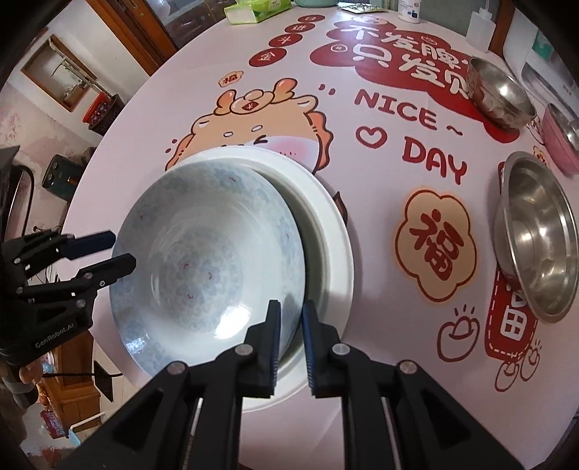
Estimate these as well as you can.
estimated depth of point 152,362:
14.4 cm
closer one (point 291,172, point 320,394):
point 320,394
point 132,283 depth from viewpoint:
16.7 cm
